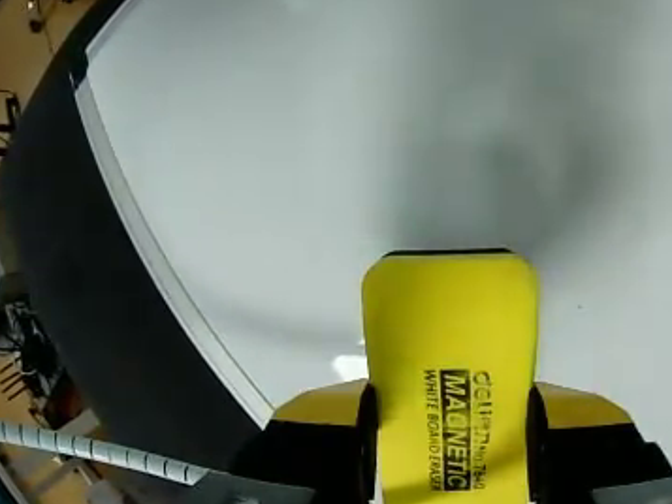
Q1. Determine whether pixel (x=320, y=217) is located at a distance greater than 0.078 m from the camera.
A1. yes

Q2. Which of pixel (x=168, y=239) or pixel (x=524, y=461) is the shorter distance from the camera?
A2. pixel (x=524, y=461)

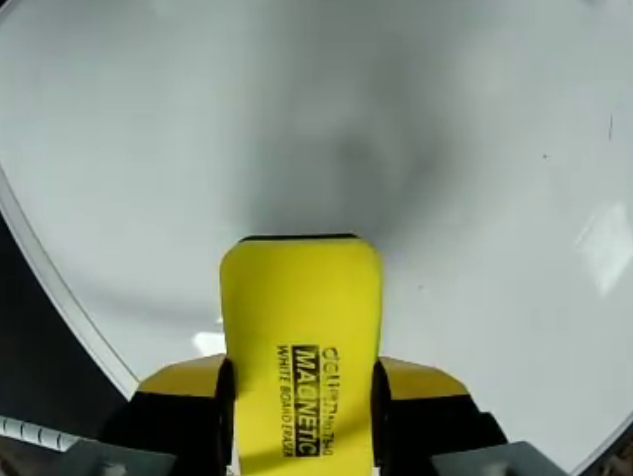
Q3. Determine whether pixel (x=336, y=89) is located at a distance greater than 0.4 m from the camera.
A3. no

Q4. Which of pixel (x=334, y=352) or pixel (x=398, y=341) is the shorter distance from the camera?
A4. pixel (x=334, y=352)

